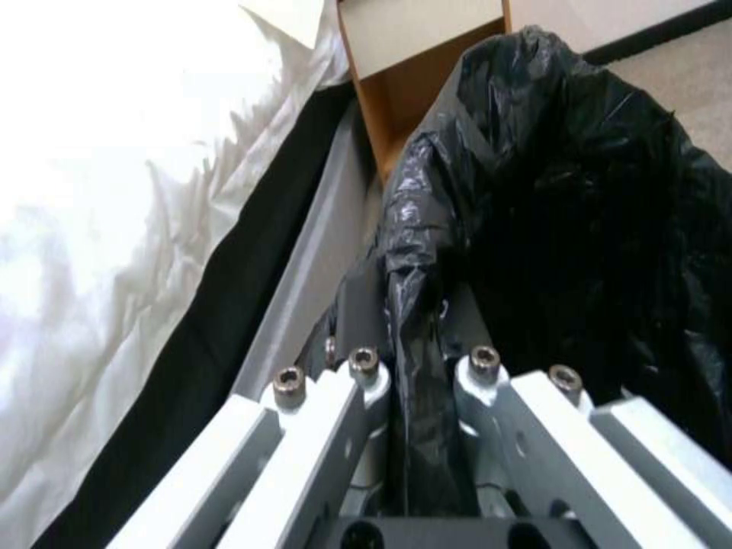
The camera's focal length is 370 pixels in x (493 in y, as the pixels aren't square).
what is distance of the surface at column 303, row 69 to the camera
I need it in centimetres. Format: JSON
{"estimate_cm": 73.0}
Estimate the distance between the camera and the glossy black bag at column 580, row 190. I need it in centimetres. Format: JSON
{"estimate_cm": 16.2}
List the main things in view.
Black plastic bag, white fabric, wooden furniture, metal gripper
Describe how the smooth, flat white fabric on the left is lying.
The white fabric on the left is actually wrinkled, not smooth and flat.
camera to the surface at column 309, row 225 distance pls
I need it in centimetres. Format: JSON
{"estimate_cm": 77.3}
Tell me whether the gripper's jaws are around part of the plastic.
Yes, around a fold of it.
